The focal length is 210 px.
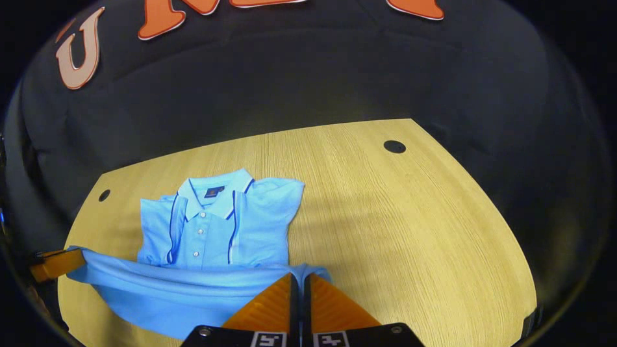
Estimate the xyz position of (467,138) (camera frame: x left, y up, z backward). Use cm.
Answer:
(-51.6, 13.8, -52.0)

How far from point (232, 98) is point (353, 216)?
1.222ft

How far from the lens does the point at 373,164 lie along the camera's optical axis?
0.41 metres

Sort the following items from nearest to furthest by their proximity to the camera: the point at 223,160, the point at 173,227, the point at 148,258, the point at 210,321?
the point at 210,321, the point at 148,258, the point at 173,227, the point at 223,160

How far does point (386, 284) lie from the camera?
220 mm

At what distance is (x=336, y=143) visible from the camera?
47.7 cm

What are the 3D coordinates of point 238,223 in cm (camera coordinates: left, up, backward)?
(11.1, -8.9, -30.9)

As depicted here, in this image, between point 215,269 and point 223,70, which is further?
point 223,70

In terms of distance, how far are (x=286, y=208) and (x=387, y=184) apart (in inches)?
7.49

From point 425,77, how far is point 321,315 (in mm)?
560

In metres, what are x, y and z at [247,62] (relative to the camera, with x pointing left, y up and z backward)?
(0.119, 0.256, -0.352)

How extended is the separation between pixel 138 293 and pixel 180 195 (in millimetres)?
241

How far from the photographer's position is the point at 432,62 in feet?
1.21

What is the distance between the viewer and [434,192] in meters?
0.34

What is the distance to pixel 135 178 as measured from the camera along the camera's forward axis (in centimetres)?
44.1

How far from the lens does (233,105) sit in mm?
432

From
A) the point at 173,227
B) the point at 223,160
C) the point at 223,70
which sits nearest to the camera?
the point at 173,227

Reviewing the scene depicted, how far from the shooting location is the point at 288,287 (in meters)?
0.12

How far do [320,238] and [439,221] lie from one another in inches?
7.93

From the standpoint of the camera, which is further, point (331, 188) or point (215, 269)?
point (331, 188)

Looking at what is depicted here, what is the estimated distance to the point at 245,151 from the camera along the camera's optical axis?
1.561 ft

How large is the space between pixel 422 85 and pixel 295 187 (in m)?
0.43
